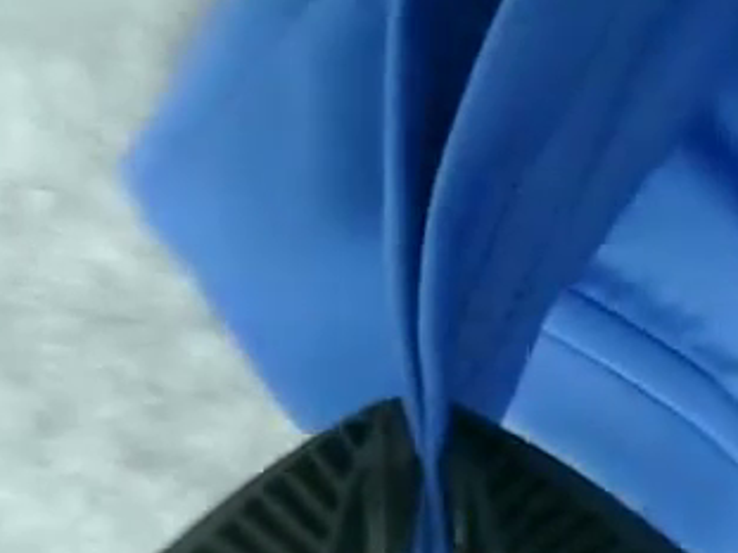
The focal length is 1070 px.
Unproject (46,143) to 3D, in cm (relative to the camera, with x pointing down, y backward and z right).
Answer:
(-2.7, -22.5, -6.5)

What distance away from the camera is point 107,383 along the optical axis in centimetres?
23.6

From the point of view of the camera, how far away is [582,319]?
0.603 ft

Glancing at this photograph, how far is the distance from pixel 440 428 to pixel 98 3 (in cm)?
12.3

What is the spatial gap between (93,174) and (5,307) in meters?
0.040

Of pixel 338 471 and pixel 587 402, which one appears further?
pixel 587 402

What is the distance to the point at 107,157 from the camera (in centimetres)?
21.9

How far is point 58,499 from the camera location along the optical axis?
9.90 inches

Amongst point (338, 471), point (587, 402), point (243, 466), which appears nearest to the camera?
point (338, 471)

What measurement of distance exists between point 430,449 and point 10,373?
0.482 ft

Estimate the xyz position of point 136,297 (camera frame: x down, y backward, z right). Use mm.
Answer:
(4, -226, -47)

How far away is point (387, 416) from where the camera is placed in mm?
131

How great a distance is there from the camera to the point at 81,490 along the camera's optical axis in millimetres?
248

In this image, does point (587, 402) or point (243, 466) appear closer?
point (587, 402)

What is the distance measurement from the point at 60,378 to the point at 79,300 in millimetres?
20

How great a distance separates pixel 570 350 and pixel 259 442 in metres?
0.072

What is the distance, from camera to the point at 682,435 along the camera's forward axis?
0.182 m

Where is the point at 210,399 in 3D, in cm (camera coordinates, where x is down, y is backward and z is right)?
(2.5, -22.6, -3.2)

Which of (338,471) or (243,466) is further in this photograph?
(243,466)

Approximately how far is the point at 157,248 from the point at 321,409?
4.9 centimetres

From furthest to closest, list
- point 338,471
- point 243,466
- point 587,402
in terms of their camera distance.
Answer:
point 243,466
point 587,402
point 338,471

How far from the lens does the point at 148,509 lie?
9.51 inches

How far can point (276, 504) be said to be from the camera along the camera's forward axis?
11.2 centimetres
